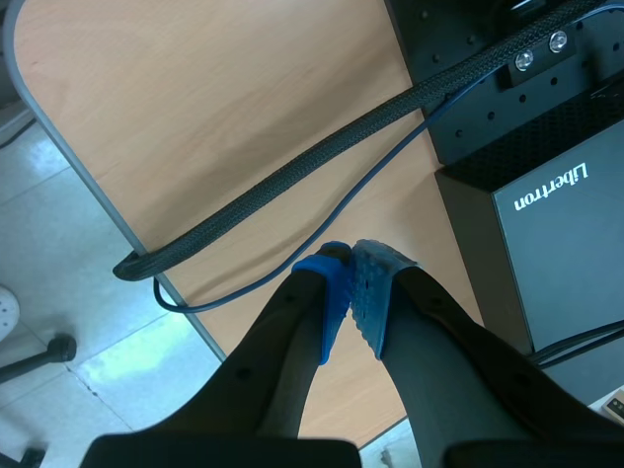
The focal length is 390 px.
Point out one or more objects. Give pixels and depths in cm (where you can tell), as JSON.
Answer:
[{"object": "black box", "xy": [560, 246], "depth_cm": 28.1}, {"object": "braided cable", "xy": [287, 176]}]

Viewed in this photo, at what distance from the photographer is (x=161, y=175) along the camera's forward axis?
276mm

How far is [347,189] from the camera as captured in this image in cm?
31.2

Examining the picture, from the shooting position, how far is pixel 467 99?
303 mm

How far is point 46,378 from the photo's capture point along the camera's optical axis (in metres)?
1.049

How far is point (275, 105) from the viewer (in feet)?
0.914

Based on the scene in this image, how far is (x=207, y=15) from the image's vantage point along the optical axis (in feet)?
0.826

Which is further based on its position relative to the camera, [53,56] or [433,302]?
[53,56]

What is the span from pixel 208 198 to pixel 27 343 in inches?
40.45

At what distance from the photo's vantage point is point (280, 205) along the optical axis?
0.304 meters

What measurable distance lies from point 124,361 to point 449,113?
1.105 meters

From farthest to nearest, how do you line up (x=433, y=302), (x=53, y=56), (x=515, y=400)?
(x=53, y=56) > (x=433, y=302) > (x=515, y=400)

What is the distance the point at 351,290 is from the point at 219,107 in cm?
19.6

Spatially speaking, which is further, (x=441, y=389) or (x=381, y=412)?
(x=381, y=412)

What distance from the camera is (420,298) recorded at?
90 mm

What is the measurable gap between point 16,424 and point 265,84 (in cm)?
129.4

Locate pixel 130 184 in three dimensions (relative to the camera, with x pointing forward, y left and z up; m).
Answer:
(0.274, 0.127, 0.035)

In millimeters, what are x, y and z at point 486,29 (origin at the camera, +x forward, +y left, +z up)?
(287, -129, 152)
